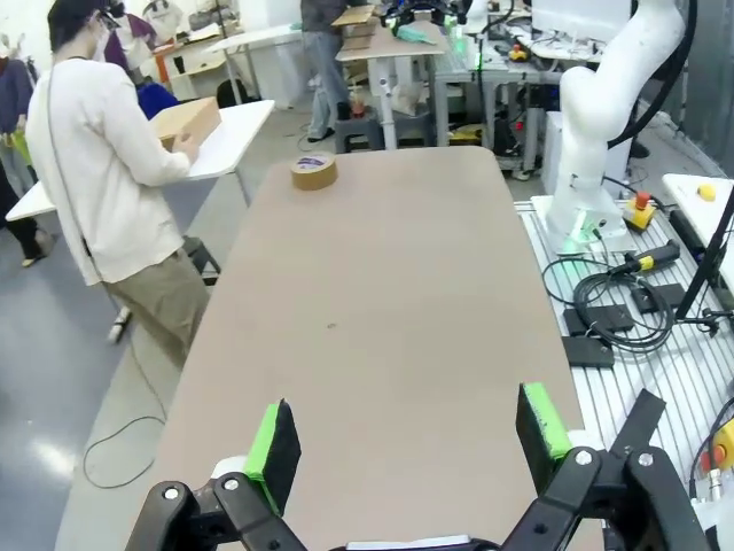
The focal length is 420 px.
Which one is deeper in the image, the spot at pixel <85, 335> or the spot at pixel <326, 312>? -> The spot at pixel <85, 335>
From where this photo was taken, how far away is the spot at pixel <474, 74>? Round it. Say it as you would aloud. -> Seven feet
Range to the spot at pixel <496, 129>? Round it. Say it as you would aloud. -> Eight feet
